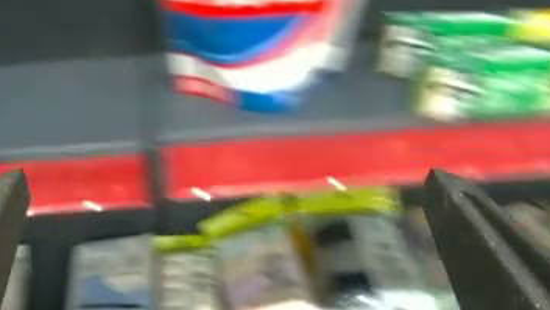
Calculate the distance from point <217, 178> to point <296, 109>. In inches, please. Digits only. 3.3
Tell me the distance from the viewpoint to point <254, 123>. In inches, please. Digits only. 15.7
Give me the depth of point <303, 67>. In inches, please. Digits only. 16.1
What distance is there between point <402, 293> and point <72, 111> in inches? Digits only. 19.6
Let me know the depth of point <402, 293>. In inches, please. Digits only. 27.7
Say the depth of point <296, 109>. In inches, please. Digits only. 16.4
